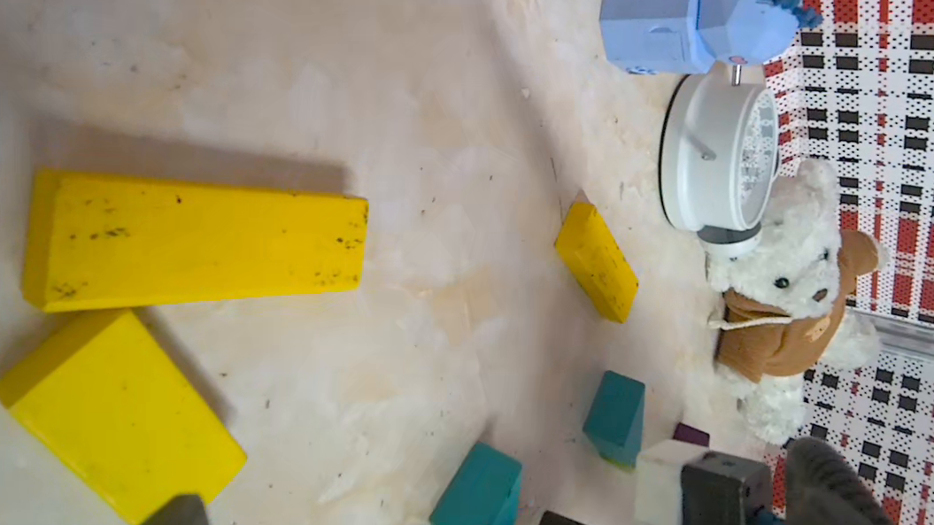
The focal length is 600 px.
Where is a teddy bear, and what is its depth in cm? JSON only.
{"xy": [787, 287], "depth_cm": 52.5}
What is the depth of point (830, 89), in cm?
67.7
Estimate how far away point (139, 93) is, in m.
0.155
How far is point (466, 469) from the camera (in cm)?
28.7
